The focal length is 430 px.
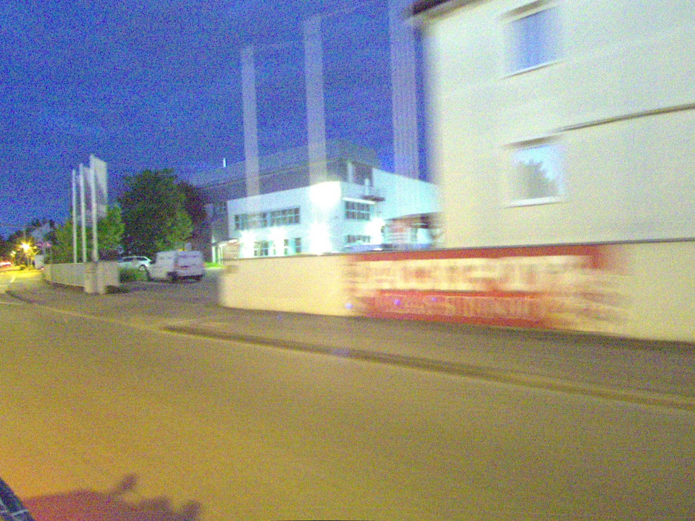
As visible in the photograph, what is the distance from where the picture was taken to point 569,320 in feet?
24.2

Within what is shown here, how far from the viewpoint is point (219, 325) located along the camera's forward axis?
1050 cm

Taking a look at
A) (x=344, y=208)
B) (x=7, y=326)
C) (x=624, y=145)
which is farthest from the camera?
(x=344, y=208)

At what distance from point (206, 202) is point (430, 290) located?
54.9 metres

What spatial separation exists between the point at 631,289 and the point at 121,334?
1065 cm

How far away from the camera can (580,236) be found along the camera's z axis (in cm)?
942

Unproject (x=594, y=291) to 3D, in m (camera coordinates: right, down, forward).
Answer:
(3.98, 0.49, 7.18)

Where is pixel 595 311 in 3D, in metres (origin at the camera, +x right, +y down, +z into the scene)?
(3.98, 0.79, 7.19)

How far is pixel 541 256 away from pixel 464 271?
1.38m

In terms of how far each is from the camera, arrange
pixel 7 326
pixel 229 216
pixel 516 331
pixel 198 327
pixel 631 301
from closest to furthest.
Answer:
pixel 631 301 → pixel 516 331 → pixel 198 327 → pixel 7 326 → pixel 229 216

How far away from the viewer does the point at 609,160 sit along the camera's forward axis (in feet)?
29.8

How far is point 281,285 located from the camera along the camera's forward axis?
11.3 metres

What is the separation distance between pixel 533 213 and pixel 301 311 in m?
5.92

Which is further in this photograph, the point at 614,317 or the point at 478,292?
the point at 478,292

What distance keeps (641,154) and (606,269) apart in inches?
127

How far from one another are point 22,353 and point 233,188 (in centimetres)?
4936

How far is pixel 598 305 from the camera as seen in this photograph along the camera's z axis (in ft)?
23.4

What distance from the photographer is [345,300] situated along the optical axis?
10094mm

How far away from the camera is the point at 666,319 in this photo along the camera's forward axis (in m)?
6.67

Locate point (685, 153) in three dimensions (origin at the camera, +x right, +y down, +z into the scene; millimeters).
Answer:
(6295, -1948, 8377)

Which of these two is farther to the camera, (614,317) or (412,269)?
(412,269)

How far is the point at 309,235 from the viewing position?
157 feet

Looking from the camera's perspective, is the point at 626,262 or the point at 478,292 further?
the point at 478,292
